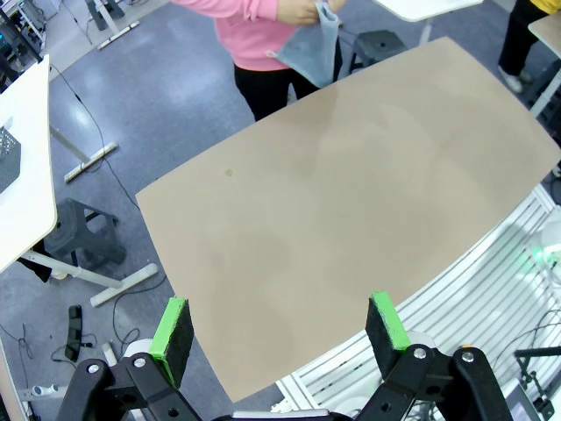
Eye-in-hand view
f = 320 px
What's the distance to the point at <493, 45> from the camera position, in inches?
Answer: 79.5 in
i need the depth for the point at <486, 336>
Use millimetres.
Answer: 706 mm
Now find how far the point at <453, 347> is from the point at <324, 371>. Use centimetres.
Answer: 35.4 cm
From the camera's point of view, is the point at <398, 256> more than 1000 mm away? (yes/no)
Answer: no
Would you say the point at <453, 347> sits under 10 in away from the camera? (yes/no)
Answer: no
